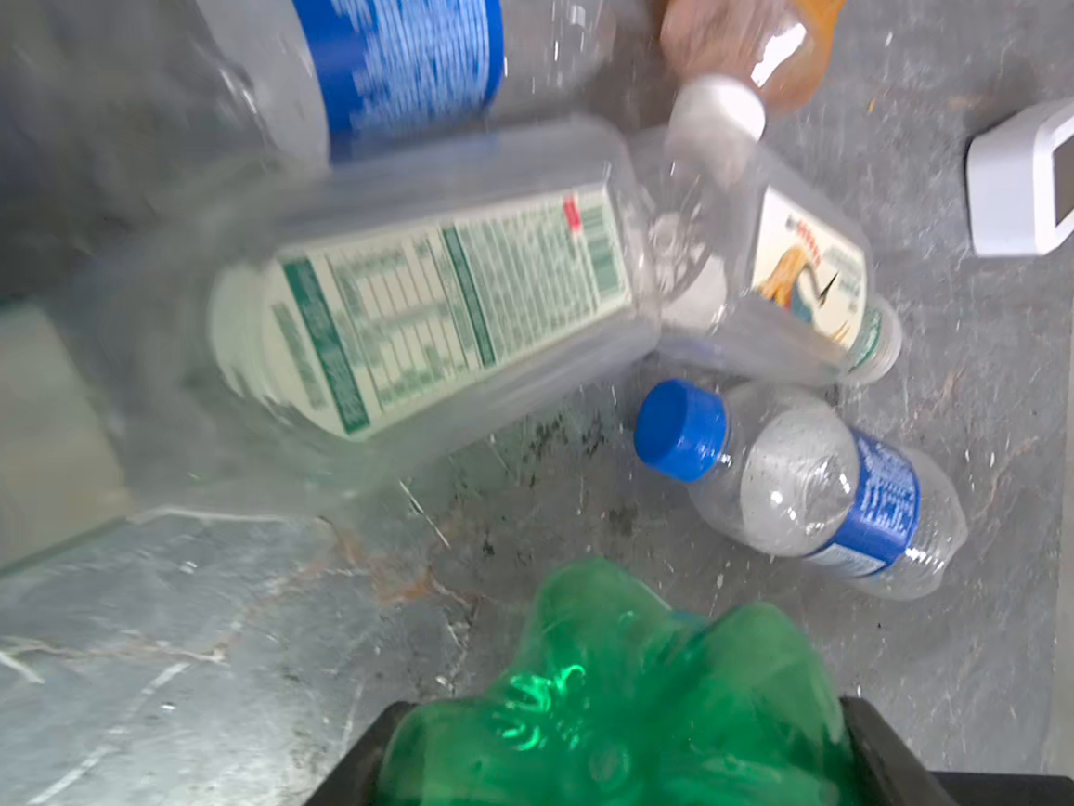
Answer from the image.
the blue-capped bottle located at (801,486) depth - 21.1 centimeters
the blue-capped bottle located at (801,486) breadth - 5.3 centimeters
